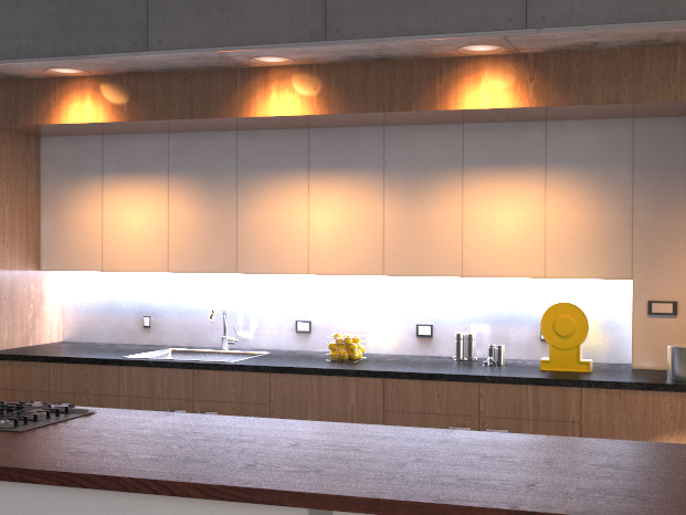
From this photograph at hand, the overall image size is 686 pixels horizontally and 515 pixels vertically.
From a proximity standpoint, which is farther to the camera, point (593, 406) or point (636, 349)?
point (636, 349)

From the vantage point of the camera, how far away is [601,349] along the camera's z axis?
562 cm

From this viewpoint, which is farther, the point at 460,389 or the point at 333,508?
the point at 460,389

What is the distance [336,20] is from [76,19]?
1.49 metres

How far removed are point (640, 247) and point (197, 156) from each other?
281 centimetres

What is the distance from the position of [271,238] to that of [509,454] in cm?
292

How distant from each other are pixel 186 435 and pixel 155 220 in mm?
2713

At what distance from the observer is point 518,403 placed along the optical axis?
501 centimetres

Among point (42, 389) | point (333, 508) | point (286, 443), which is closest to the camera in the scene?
point (333, 508)

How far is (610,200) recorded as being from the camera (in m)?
5.36

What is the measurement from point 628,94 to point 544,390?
61.3 inches

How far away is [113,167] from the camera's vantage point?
6.51 m

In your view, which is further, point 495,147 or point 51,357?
point 51,357

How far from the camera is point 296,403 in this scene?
546cm

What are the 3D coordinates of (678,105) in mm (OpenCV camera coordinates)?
(1697, -769, 4838)

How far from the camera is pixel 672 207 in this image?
5.24 metres

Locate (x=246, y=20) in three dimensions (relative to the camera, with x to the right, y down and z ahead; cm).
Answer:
(-48, -120, 500)

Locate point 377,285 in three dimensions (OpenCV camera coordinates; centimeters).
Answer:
(22, 18, 611)

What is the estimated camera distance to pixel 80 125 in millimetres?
6065

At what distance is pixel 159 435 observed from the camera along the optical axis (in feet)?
12.9

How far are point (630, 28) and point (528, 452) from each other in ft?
6.58

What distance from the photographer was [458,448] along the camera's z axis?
3.65m

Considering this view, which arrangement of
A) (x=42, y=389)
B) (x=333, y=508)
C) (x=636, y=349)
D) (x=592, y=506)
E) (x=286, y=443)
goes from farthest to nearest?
(x=42, y=389) → (x=636, y=349) → (x=286, y=443) → (x=333, y=508) → (x=592, y=506)
